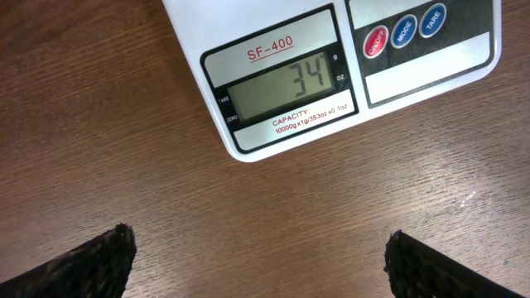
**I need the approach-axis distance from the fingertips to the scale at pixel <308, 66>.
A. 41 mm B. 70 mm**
B

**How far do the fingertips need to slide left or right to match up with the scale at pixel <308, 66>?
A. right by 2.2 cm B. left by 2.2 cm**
A

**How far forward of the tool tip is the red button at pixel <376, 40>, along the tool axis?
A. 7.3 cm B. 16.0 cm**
A

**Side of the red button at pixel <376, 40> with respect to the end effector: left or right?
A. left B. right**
B

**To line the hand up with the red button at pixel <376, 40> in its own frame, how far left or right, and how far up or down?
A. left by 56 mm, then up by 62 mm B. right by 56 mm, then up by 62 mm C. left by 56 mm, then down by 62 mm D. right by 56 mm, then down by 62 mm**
B

